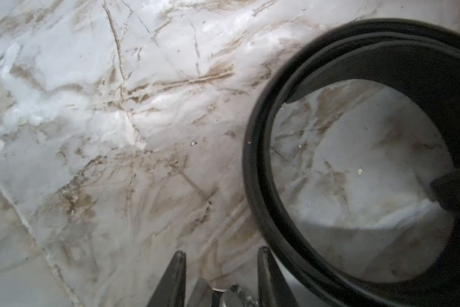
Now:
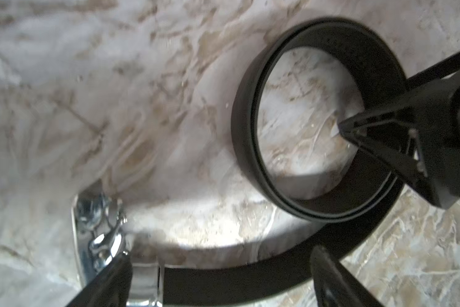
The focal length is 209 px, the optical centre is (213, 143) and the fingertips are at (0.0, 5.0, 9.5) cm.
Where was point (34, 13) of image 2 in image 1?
[164, 89]
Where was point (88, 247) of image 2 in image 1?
out of view
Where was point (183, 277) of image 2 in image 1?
out of view
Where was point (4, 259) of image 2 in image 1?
out of view
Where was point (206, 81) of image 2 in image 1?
[328, 142]
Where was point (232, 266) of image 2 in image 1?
out of view
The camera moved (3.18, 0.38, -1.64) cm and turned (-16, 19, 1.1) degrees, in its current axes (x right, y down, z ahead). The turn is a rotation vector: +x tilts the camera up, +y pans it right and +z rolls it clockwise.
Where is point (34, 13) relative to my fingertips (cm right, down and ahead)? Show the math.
Match in image 1: (164, 89)
Lens distortion: small
Without the rotation = (164, 89) rotated by (16, -19, -1.1) degrees = (65, 6)
Disparity in x = 65 - 34 = 31 px
Pixels from centre = 65 - 213 = -148 px
Depth = (focal length · move right - pixels from centre · move ahead) / disparity = (209 · 3.18 - (-148) · (-1.64)) / 31 = (664.62 - 242.72) / 31 = 421.9 / 31 = 13.6 cm
Right of the camera ≈ -11.7 cm
Down from the camera ≈ -8.0 cm
Offset = (right, down, depth) - fingertips = (-11.7, -8.0, 13.6) - (0.0, 5.0, 9.5) = (-11.7, -13.0, 4.1) cm
Between the fingers? no
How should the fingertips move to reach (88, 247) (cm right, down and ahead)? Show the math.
Match in image 1: out of view, so can't triangulate
Estimated depth ≈ 13.1 cm
Right of the camera ≈ -7.9 cm
Down from the camera ≈ 6.1 cm
Offset = (right, down, depth) - fingertips = (-7.9, 6.1, 13.1) - (0.0, 5.0, 9.5) = (-7.9, 1.1, 3.6) cm
Between the fingers? no
